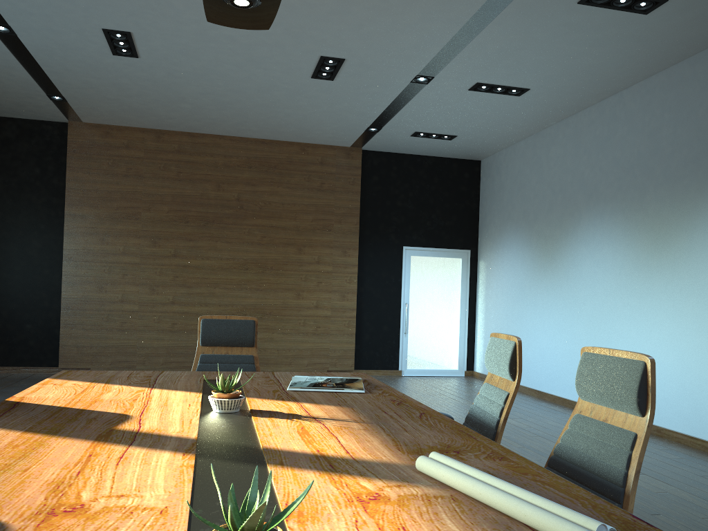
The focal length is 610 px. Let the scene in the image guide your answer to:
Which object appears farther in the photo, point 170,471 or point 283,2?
point 283,2

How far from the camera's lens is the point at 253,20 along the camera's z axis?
2873mm

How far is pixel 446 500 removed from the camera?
1.46 metres

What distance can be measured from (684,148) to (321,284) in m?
5.51

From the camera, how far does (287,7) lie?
204 inches

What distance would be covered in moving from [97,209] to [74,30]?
3.65m

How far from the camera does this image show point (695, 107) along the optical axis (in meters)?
5.82

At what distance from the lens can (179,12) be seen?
17.5 ft

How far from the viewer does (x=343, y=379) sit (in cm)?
331

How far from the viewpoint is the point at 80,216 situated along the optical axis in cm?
900

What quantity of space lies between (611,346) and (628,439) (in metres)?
5.29

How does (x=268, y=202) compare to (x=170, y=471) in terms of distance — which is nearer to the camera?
(x=170, y=471)

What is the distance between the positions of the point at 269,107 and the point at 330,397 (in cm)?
592

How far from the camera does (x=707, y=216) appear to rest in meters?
5.63

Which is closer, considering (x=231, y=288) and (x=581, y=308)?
(x=581, y=308)

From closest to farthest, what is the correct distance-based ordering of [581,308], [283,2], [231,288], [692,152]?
[283,2] < [692,152] < [581,308] < [231,288]

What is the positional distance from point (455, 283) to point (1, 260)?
7.03 metres

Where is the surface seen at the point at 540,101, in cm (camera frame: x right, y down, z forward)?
(224, -231, 737)

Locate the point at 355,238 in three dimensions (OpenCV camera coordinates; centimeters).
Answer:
(2, -90, 993)

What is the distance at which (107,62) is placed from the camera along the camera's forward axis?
21.6 ft

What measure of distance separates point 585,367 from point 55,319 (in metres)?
8.53

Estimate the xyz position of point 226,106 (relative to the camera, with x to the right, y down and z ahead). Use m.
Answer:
(-1.67, -2.45, 8.01)

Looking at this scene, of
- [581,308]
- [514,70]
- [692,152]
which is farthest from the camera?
[581,308]
